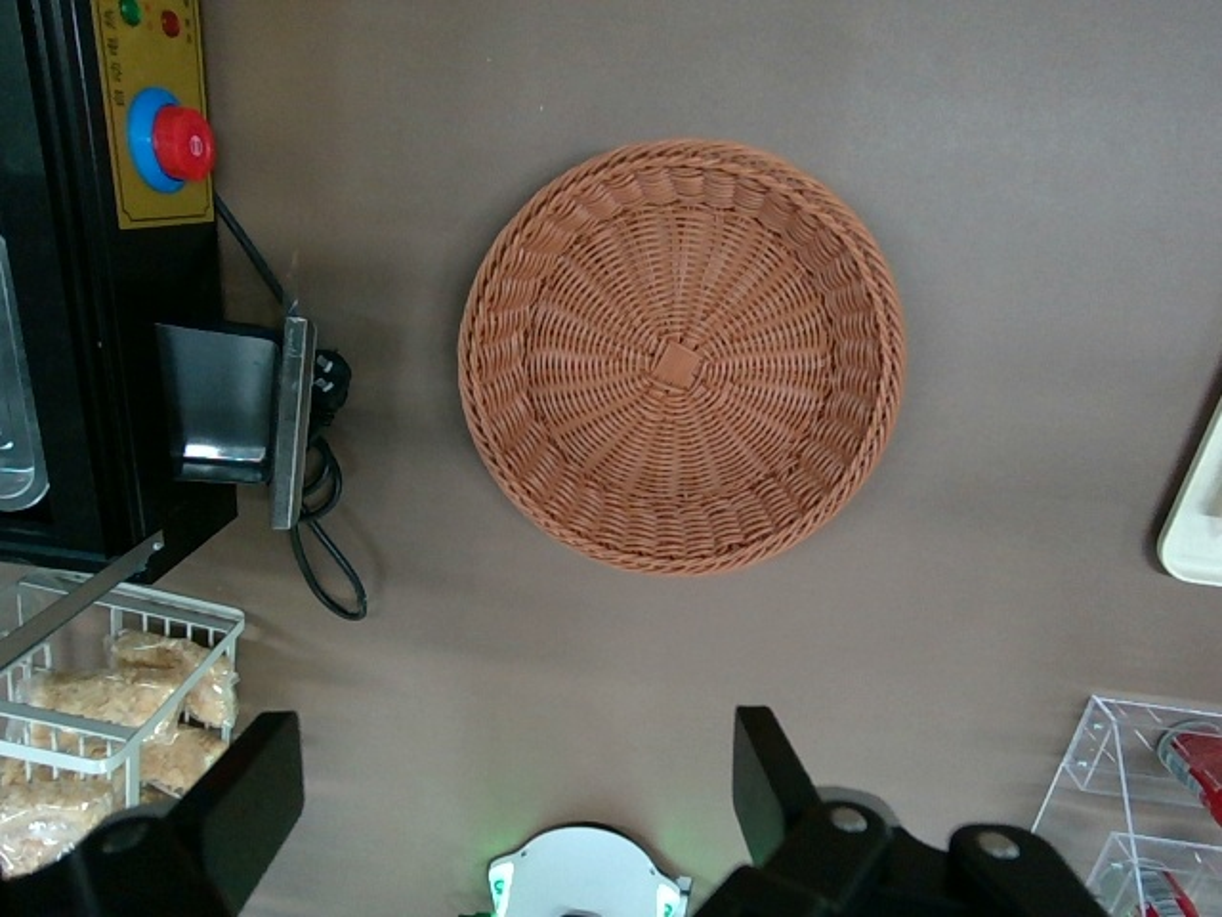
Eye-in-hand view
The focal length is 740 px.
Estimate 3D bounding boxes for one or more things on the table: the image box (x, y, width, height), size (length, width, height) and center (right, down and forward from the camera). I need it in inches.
1. round wicker basket: [460, 139, 445, 434], [11.1, 11.0, 2.3], [1.8, -2.5, 20.2] in

